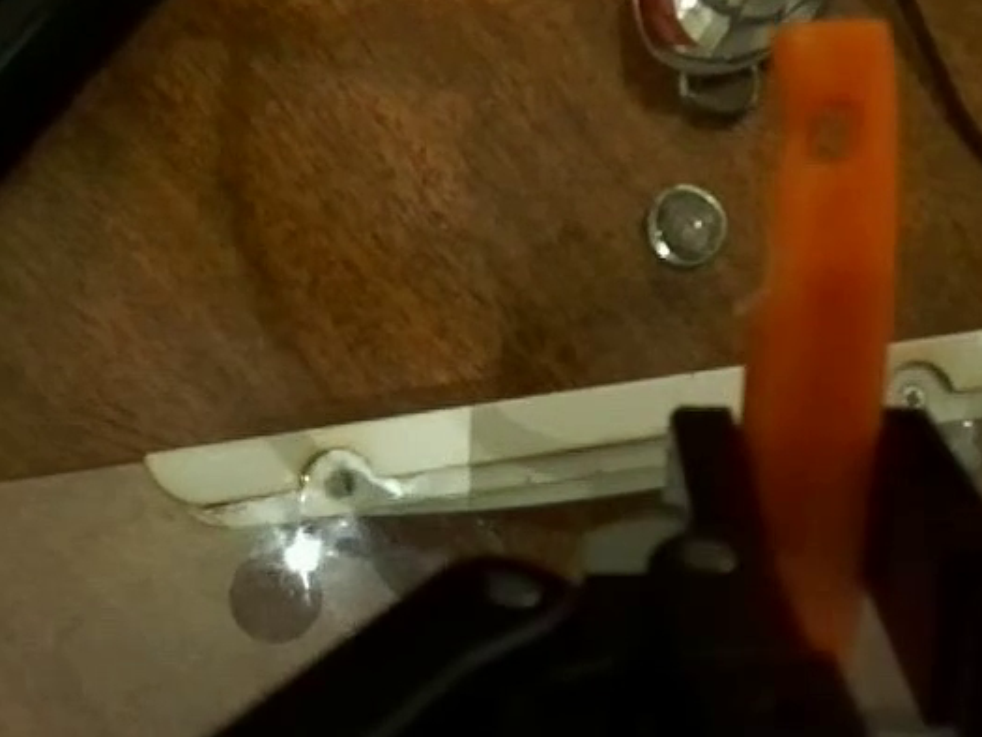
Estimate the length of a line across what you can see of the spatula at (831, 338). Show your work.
Real size ≈ 1.5 cm
Edge pixels: (751, 332), (890, 343)
Apparent size = √((890 − 751)² + (343 − 332)²) = 139 px
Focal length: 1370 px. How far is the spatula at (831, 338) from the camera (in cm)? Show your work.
Distance from the camera = focal length × real size ÷ apparent size = 1370 × 1.5 ÷ 139 = 14.8 cm
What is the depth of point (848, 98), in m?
0.143
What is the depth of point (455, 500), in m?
0.289
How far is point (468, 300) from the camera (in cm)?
31.9
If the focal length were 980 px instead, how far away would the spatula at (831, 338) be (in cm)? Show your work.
Distance from the camera = focal length × real size ÷ apparent size = 980 × 1.5 ÷ 139 = 10.6 cm
